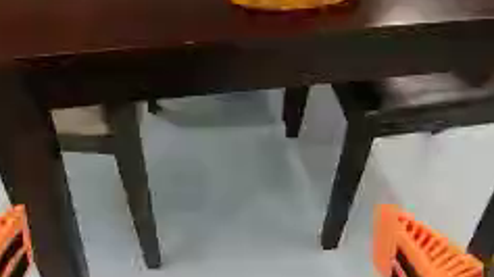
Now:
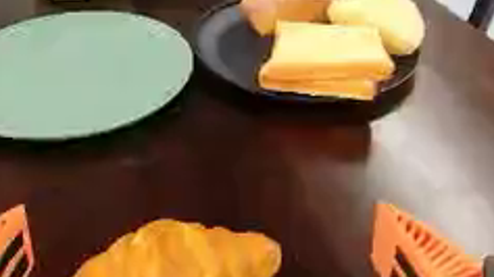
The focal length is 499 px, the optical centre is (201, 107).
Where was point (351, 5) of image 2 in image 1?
out of view
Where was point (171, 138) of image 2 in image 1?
out of view
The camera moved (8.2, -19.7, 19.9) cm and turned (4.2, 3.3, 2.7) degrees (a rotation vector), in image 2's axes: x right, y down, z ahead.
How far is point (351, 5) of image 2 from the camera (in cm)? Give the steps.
Same point in image 1: out of view, so can't triangulate
Estimated depth ≈ 57.2 cm
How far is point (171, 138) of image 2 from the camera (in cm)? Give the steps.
Same point in image 1: out of view, so can't triangulate
Estimated depth ≈ 45.6 cm
